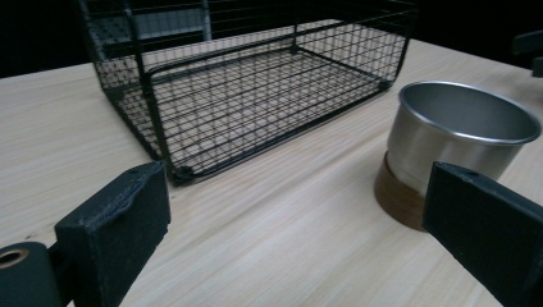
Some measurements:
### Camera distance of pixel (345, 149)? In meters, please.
Roughly 0.277 m from the viewpoint.

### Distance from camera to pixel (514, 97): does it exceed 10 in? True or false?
True.

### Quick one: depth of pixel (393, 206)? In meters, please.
Somewhere near 0.201 m.

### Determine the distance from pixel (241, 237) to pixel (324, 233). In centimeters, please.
Best guess: 5.8 cm.

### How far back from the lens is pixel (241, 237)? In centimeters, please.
The depth is 19.2 cm.

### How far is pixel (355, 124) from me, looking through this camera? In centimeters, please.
Roughly 31.4 cm from the viewpoint.

